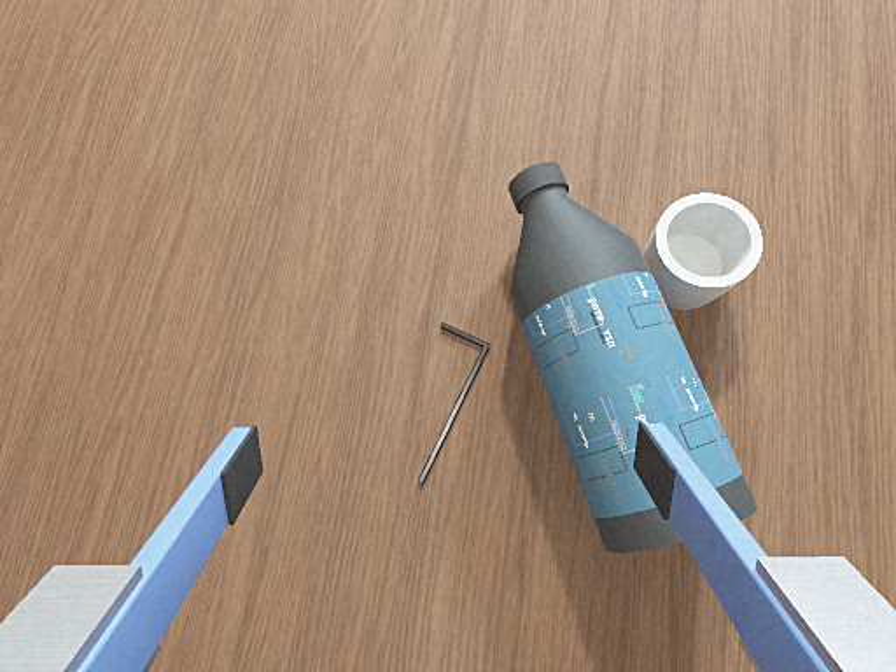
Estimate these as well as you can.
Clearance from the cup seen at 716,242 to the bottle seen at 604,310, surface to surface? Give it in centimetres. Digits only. 0.7
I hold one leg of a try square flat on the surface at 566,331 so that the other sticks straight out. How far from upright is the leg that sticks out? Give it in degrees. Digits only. 36
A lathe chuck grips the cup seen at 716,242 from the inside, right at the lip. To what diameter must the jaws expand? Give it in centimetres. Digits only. 4.0
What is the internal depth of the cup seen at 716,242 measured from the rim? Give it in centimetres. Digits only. 3.5
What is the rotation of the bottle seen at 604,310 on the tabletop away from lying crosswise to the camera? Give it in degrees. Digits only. 72
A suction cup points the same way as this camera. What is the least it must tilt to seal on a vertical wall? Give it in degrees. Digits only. 75
